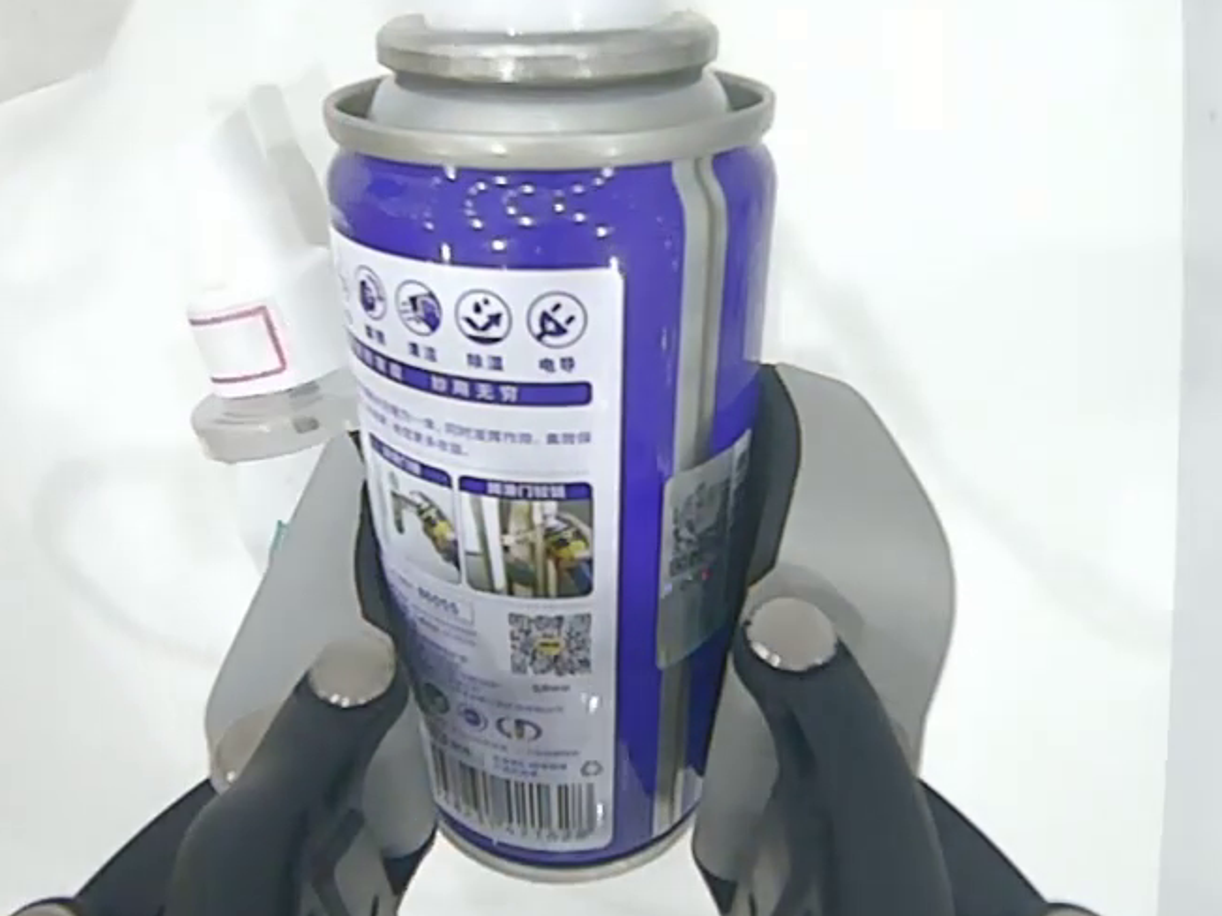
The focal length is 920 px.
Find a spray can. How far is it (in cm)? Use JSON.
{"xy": [547, 203], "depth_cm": 7.2}
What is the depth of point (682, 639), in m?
0.097
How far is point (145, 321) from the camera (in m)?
0.187
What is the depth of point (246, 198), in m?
0.146
